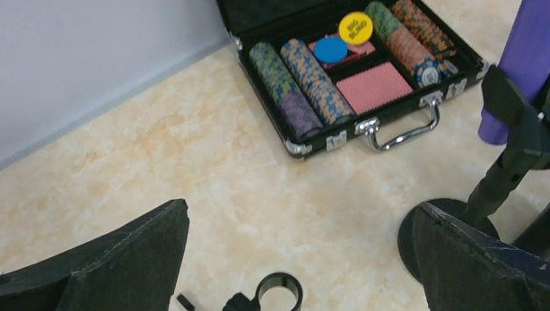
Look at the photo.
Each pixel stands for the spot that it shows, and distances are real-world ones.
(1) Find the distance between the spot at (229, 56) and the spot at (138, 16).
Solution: 14.3 cm.
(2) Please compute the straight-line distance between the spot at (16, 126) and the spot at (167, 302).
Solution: 54.9 cm.
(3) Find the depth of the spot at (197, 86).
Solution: 60.0 cm.
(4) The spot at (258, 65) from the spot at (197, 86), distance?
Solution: 10.9 cm.
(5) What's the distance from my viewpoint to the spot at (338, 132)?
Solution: 47.9 cm.
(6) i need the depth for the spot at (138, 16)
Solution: 56.1 cm.
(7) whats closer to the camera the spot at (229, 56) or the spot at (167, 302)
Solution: The spot at (167, 302).
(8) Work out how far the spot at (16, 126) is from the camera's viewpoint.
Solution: 56.2 cm.
